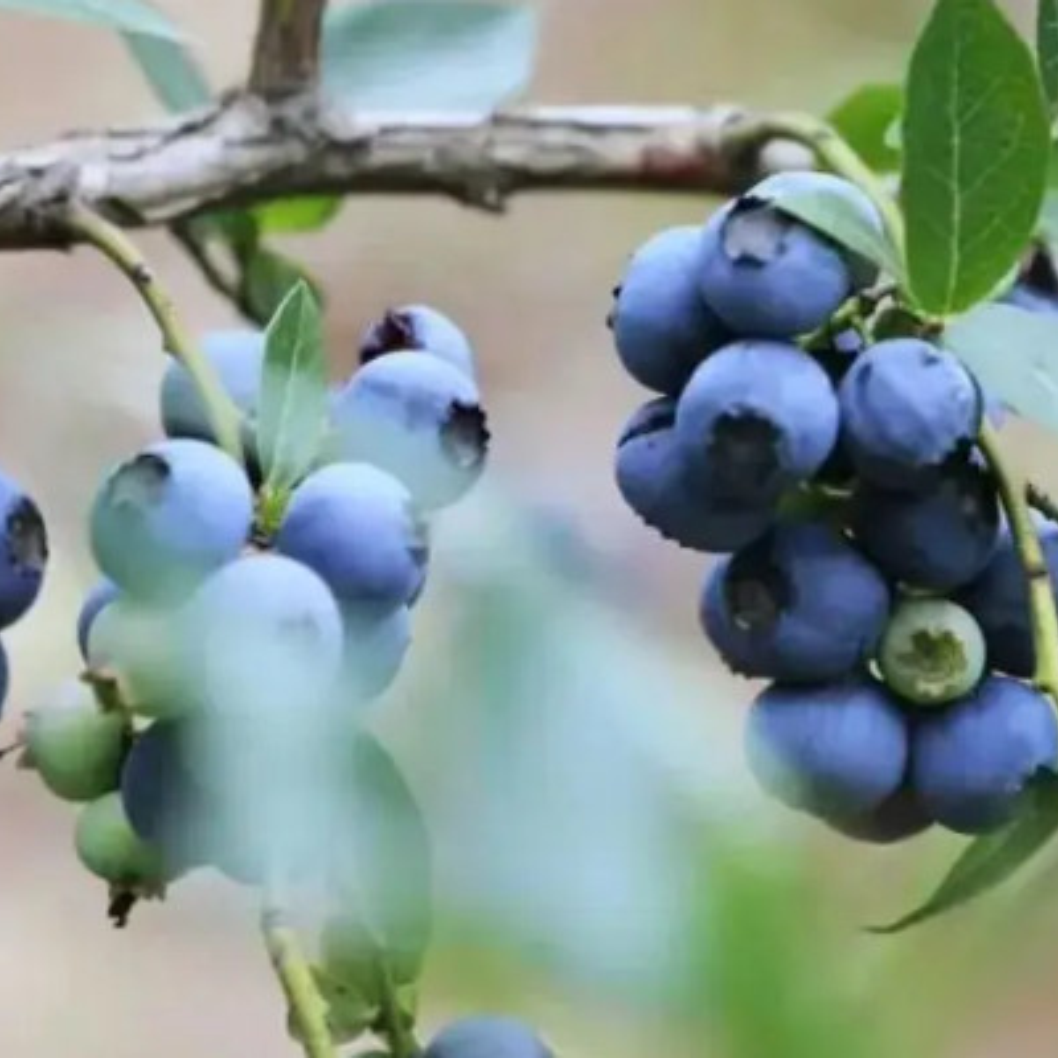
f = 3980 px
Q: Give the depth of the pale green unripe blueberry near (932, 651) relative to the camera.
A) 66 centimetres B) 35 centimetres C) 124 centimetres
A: B)
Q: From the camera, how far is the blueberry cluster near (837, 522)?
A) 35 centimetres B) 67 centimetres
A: A)
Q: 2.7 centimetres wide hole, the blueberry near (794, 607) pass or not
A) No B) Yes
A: B)
